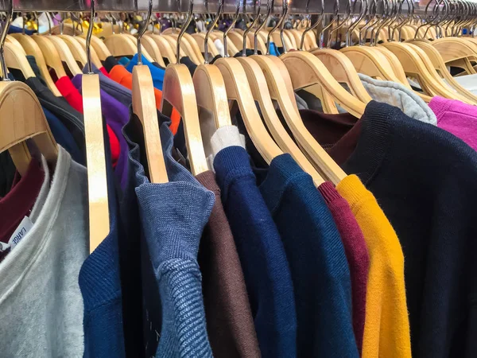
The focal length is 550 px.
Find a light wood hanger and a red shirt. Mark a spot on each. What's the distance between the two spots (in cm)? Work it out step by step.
Light wood hanger: at (95, 150), depth ≈ 57.7 cm
Red shirt: at (78, 107), depth ≈ 85.5 cm
Gap in the image plane ≈ 12.8 cm
Depth gap = 85.5 - 57.7 = 27.8 cm
Straight-line distance = √(gap in the image plane² + depth gap²) = √(12.8² + 27.8²) = 30.6 cm
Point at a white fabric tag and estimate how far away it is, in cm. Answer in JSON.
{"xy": [20, 232], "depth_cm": 60.7}
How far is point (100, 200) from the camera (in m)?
0.54
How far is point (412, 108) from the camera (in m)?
0.70
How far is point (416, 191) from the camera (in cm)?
59.5
